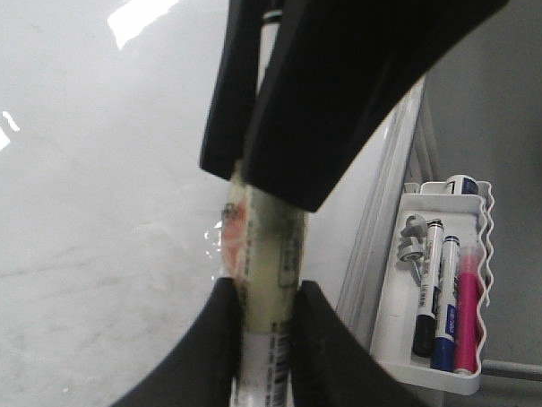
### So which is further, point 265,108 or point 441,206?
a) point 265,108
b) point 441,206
b

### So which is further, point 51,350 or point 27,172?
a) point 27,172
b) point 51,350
a

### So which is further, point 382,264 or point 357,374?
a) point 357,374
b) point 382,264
b

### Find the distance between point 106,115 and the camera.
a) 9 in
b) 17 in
a

